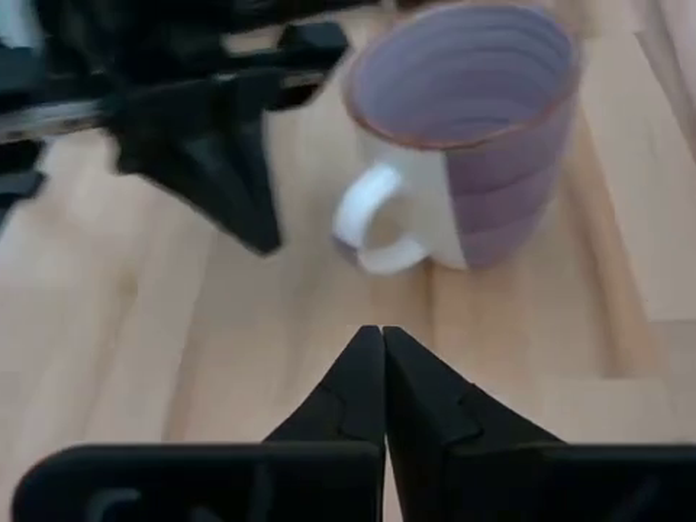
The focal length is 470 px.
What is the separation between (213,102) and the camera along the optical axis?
0.19 metres

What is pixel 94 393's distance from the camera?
10.30 inches

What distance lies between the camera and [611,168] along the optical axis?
256 millimetres

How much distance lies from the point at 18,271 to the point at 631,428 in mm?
385

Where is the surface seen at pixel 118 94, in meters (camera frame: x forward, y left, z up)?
(0.175, 0.086, 0.062)

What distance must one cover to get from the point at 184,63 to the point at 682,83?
0.28 metres

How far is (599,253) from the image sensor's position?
0.23 metres

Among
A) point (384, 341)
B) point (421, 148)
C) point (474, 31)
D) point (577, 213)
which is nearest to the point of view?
point (384, 341)

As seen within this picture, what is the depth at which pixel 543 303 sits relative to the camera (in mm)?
226

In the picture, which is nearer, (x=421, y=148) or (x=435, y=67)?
(x=421, y=148)

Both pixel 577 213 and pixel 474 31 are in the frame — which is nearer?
pixel 474 31

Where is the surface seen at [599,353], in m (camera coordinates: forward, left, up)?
(0.207, -0.111, -0.041)

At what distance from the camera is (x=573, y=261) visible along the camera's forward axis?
23.3 centimetres

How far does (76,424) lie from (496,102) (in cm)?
27.3

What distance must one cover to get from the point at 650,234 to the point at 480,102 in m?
0.11

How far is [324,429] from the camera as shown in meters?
0.06

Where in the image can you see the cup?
[476,131]

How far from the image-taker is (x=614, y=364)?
0.20 metres
